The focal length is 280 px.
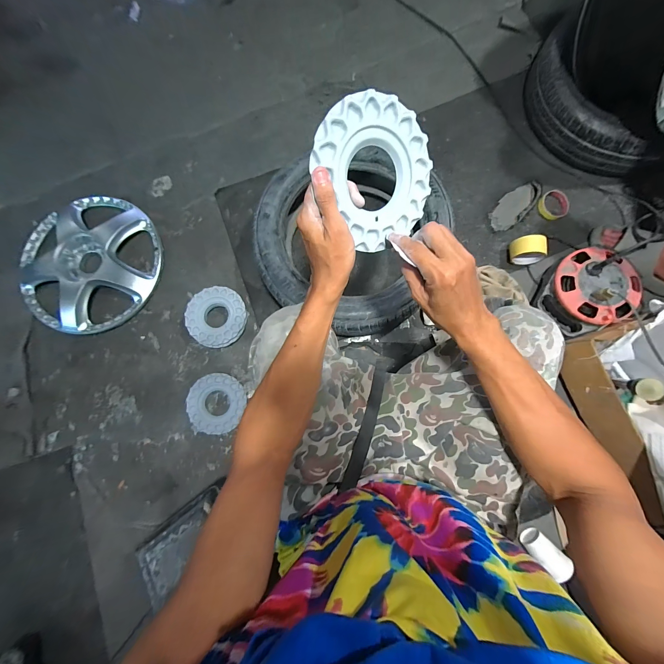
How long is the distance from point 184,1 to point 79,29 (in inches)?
15.26

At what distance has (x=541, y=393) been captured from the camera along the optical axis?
324mm

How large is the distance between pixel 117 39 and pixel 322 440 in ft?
5.056

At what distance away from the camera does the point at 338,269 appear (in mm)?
328

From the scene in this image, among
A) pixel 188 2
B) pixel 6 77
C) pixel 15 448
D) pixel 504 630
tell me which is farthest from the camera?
pixel 188 2

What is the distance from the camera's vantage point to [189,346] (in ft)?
2.777

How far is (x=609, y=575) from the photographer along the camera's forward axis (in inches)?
8.97

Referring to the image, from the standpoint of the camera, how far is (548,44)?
2.715 feet

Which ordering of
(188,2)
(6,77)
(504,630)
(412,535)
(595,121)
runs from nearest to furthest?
(504,630) → (412,535) → (595,121) → (6,77) → (188,2)

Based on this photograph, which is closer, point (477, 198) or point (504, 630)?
point (504, 630)

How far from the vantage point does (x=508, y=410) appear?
33.6 centimetres

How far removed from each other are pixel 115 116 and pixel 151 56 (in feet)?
0.855

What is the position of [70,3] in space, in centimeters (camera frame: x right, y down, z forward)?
(-94.9, -118.9, 102.4)

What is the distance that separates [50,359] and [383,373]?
1012 millimetres

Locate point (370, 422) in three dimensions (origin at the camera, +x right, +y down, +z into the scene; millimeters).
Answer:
(68, 157, 490)

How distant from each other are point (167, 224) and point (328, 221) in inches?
31.59

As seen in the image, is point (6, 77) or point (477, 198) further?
point (6, 77)

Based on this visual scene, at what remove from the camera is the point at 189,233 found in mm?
888

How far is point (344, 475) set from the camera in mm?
428

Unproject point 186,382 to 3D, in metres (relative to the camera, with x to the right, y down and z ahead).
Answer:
(-0.423, 0.146, 0.822)

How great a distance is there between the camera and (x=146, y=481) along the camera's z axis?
2.649 ft

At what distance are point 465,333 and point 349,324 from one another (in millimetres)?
361

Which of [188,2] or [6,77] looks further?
[188,2]
